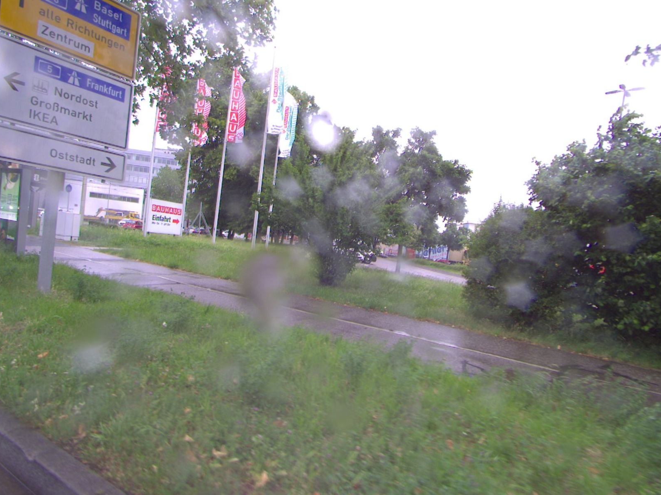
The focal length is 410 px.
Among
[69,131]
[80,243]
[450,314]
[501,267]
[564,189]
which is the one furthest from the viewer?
[80,243]

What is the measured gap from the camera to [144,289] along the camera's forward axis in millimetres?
8705

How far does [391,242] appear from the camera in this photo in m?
12.5

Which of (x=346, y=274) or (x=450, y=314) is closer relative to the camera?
(x=450, y=314)

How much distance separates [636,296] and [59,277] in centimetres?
1151

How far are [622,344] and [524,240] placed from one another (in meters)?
2.72

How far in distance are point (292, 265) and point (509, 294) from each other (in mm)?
10578

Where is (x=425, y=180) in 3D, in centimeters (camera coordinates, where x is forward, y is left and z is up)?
(1883, -442, 302)

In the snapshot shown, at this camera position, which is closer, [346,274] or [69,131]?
[69,131]

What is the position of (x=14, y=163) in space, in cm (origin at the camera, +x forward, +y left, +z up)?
(628, 467, 120)

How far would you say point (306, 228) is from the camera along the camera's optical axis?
12.6 metres

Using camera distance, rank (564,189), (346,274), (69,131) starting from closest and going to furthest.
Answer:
(69,131), (564,189), (346,274)

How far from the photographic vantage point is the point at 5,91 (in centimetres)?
612

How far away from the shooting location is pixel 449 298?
1243 cm

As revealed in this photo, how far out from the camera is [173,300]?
24.8 ft

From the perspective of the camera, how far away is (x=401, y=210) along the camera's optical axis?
11.8m

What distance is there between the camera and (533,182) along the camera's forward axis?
966 centimetres

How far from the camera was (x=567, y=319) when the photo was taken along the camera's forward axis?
9.38 m

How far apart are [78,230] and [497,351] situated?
20.6 metres

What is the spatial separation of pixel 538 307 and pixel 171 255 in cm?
1368

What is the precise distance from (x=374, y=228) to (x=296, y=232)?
101 inches

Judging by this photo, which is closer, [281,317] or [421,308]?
[281,317]

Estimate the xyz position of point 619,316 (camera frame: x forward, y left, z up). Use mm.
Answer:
(8356, -6121, -1411)
